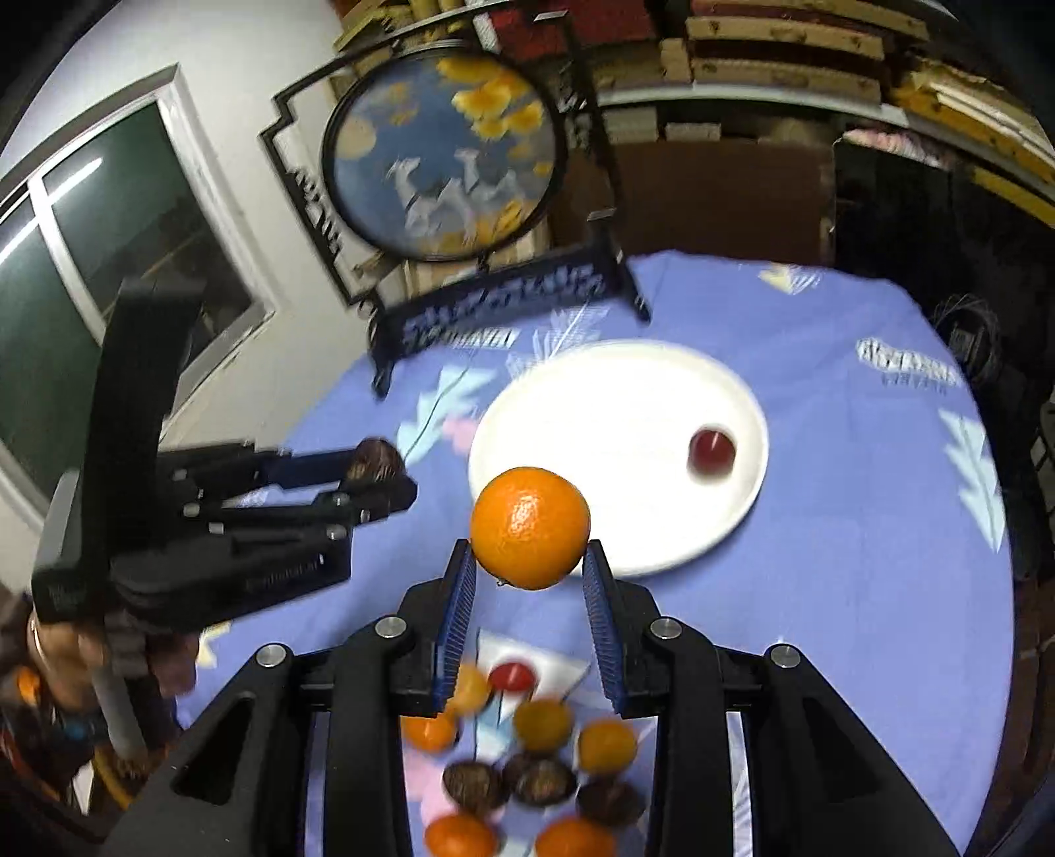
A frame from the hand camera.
The black carved stand at column 587, row 272 and the white plate at column 606, row 414 sit about 24.9 cm from each other.
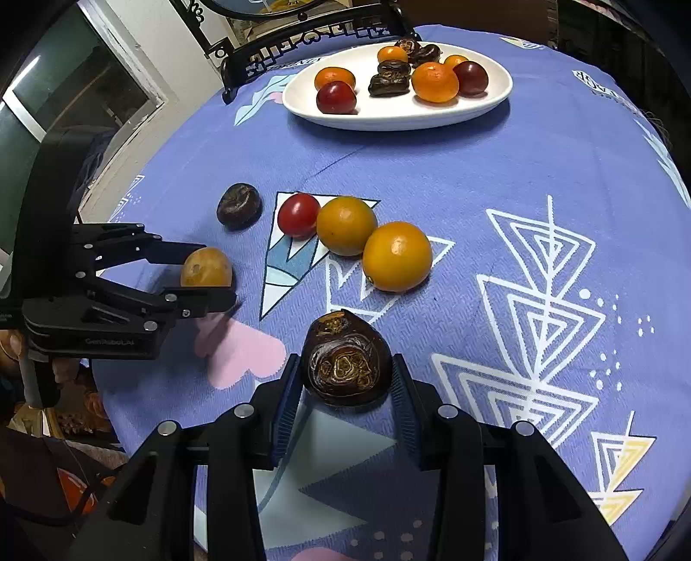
The orange at column 397, row 258 and the wrinkled date at column 346, row 357 sit about 5.2 cm from each other.
